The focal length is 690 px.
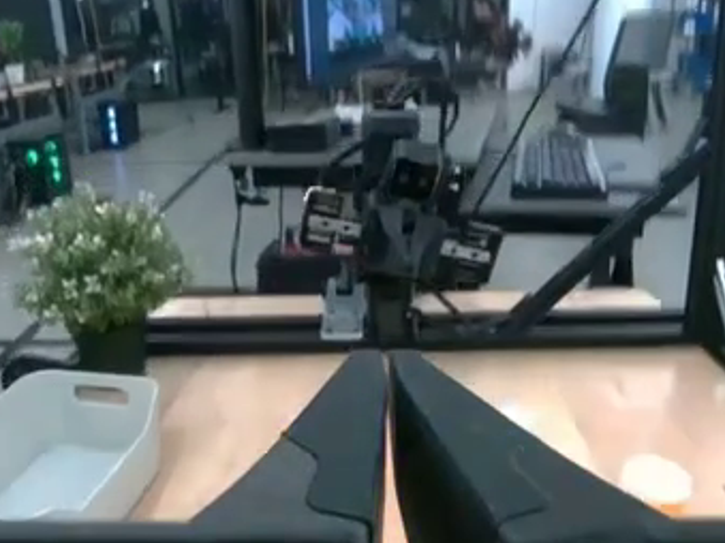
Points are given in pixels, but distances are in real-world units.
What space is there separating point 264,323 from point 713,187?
53.2 cm

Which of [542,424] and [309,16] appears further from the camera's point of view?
[309,16]

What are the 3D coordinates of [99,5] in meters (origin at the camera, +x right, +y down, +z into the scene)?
(-1.951, -1.972, 4.980)

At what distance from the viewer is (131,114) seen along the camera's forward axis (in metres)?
5.198

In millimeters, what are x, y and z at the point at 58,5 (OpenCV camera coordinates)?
(-2219, -1945, 4889)

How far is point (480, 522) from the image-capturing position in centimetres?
6.3

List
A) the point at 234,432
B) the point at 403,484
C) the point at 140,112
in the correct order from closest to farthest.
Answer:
the point at 403,484 → the point at 234,432 → the point at 140,112

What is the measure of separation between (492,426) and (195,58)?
18.212 feet

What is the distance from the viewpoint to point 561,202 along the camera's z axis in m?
1.144

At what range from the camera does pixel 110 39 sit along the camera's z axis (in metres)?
5.055

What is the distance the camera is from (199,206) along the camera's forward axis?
424.1cm

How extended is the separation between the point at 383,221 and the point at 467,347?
0.877 feet

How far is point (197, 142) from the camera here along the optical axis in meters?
5.248

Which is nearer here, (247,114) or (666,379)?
(666,379)

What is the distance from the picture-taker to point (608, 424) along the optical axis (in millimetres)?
672

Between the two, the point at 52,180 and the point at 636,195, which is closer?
the point at 636,195

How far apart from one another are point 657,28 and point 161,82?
11.436 ft

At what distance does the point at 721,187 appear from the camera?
2.452 feet

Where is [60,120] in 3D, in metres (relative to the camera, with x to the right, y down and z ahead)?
(-2.242, -1.120, 4.996)

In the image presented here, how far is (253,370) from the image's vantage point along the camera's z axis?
78.9 centimetres

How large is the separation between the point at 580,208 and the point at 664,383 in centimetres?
44.9

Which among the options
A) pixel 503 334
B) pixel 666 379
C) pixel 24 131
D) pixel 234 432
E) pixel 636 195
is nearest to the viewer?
pixel 234 432

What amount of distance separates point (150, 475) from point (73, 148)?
16.679ft
